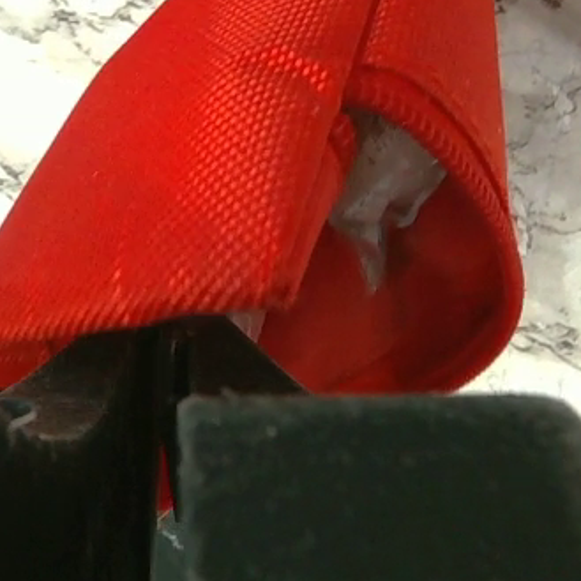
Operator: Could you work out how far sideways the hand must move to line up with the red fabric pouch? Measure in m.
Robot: Right 0.004 meters.
